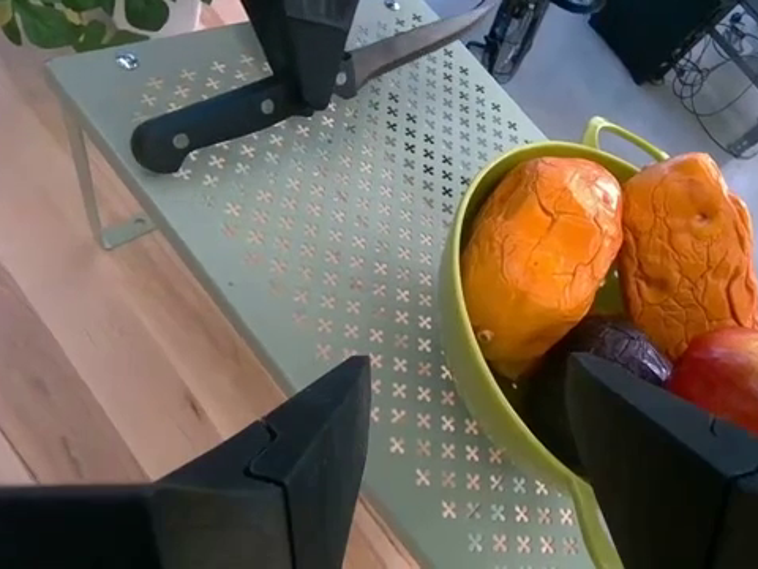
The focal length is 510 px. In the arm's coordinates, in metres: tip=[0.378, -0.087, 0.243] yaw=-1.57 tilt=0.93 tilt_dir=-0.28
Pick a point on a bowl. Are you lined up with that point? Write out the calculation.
Bowl: at (501, 414)
Where the gripper would land if lowered straight down: (301, 506)
Gap right in the image: about 0.028 m
Gap up in the image: about 0.005 m
Image right, in the arm's axes = (cos(yaw), sin(yaw)) = (cos(-1.57), sin(-1.57)) = (0.001, -1.000)
Image up, in the arm's axes = (-sin(yaw), cos(yaw)) = (1.000, 0.001)
Move = gap right * image right + gap up * image up = 0.028 * (0.001, -1.000) + 0.005 * (1.000, 0.001) = (0.005, -0.028) m
New position = tip + move = (0.378, -0.087) + (0.005, -0.028) = (0.383, -0.115) m
Length of the move = sqrt(0.005^2 + (-0.028)^2) = 0.028 m
Lined up (within 0.02 m)? 0.028 >= 0.02, so no
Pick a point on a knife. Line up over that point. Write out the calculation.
Knife: at (255, 97)
Where the gripper would land if lowered straight down: (301, 506)
Gap right in the image: about -0.065 m
Gap up in the image: about 0.141 m
Image right, in the arm's axes = (cos(yaw), sin(yaw)) = (cos(-1.57), sin(-1.57)) = (0.001, -1.000)
Image up, in the arm's axes = (-sin(yaw), cos(yaw)) = (1.000, 0.001)
Move = gap right * image right + gap up * image up = -0.065 * (0.001, -1.000) + 0.141 * (1.000, 0.001) = (0.141, 0.065) m
New position = tip + move = (0.378, -0.087) + (0.141, 0.065) = (0.519, -0.022) m
Length of the move = sqrt(0.141^2 + 0.065^2) = 0.155 m
Lined up already (within 0.02 m)? 0.155 >= 0.02, so no
